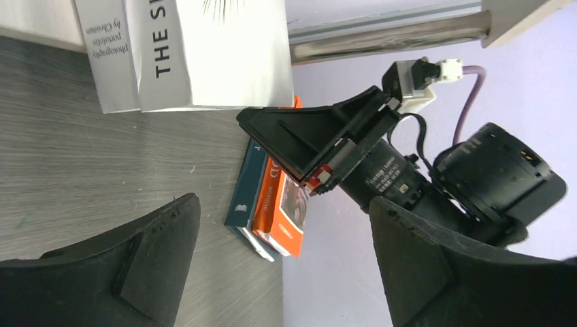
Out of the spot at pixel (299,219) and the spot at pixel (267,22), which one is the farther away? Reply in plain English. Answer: That's the spot at pixel (299,219).
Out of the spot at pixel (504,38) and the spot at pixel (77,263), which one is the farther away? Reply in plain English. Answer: That's the spot at pixel (504,38).
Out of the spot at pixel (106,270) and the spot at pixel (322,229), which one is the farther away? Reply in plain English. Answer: That's the spot at pixel (322,229).
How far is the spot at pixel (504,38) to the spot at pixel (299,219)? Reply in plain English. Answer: My estimate is 0.447m.
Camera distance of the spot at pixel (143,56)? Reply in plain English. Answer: Looks like 0.172m.
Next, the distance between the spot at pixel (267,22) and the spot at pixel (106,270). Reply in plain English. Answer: Straight line: 0.242m.
